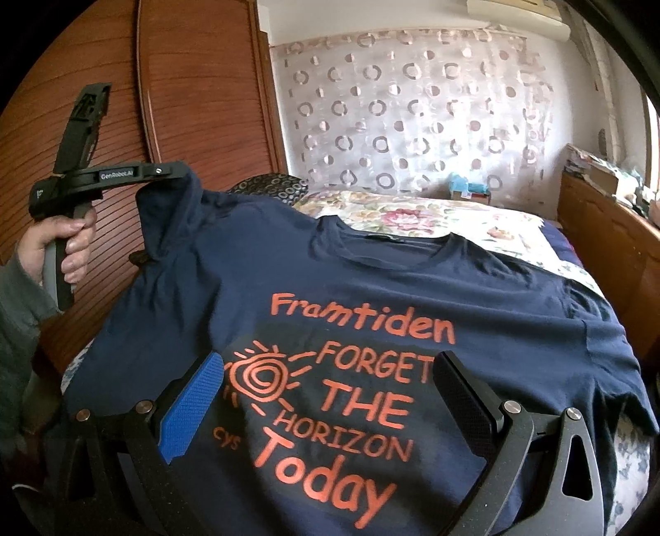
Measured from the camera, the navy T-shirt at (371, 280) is 0.264 metres away.
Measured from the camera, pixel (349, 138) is 1.918 metres away.
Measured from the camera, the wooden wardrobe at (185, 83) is 0.719 metres away.
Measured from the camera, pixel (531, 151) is 1.320 metres away.
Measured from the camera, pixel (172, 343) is 0.224 metres away.
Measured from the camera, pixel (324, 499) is 0.100 metres away.
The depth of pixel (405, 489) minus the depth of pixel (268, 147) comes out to -1.197 metres.
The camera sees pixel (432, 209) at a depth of 1.214 metres.
